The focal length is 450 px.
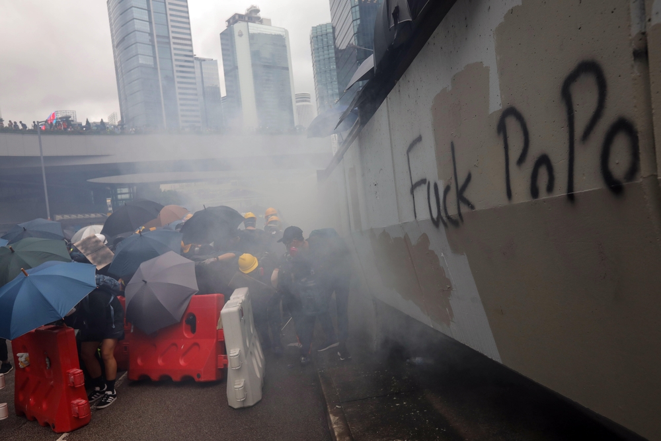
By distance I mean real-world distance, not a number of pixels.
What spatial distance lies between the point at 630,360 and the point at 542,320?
419 millimetres

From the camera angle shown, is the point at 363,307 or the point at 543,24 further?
the point at 363,307

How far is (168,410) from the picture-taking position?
3.98 meters

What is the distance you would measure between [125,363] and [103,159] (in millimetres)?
26748

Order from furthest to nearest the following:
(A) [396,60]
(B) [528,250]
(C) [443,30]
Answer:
(A) [396,60] > (C) [443,30] > (B) [528,250]

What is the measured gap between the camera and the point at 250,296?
495cm

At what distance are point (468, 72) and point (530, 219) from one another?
0.78 m

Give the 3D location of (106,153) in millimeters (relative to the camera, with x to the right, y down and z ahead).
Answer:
(-13950, -4203, 28328)

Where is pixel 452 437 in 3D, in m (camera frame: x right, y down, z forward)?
(0.80, 1.42, 2.98)

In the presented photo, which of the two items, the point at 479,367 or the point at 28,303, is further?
the point at 479,367

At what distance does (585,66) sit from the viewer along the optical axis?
141cm

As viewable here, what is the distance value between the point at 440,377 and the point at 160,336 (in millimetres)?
2776

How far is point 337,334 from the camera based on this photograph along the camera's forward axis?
18.4 feet

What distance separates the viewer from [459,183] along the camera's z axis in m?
2.32

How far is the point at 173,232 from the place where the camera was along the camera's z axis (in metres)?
6.26

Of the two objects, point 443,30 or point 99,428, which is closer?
point 443,30

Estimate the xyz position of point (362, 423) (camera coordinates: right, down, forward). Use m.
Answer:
(0.23, 1.48, 3.31)

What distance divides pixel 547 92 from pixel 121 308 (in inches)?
162

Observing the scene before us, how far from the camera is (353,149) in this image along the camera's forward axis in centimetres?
505

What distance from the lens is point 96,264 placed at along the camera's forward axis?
6.32 meters

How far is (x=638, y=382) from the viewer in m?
1.44

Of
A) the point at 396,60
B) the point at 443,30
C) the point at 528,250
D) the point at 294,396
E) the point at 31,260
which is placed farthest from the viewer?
the point at 31,260

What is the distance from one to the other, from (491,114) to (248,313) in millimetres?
3308
